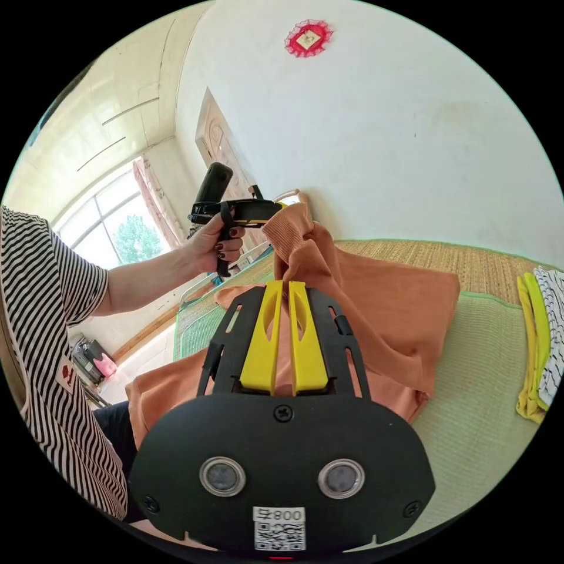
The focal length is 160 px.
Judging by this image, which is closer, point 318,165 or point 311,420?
point 311,420

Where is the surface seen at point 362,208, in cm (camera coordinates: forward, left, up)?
(77.2, -42.3, 41.7)

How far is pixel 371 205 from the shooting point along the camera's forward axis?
0.723 m

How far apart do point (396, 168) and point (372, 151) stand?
0.436 feet

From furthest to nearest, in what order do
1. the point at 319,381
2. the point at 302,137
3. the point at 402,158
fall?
the point at 302,137, the point at 402,158, the point at 319,381

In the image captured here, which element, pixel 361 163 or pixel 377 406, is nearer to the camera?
pixel 377 406

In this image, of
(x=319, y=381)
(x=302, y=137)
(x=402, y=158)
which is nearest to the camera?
(x=319, y=381)

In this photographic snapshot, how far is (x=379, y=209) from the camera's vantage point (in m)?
0.697

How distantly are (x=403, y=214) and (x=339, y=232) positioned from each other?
442 mm

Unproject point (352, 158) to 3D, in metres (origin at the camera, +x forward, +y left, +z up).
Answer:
(0.625, -0.340, 0.628)

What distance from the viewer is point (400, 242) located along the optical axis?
2.216ft

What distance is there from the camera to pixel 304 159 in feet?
2.737

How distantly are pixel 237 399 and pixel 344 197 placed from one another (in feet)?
3.289

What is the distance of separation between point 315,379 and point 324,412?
0.017 metres

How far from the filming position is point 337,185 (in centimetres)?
79.9

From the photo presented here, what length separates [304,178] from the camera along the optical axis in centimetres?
93.6

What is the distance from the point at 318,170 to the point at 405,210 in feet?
1.761

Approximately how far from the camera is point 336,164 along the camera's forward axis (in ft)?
2.326

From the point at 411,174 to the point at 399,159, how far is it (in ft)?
0.266

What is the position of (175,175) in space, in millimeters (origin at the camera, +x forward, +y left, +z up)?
(2790, 2501, 2522)

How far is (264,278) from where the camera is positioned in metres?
1.026

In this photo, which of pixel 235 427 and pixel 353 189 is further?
pixel 353 189

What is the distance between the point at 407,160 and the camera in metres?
0.441
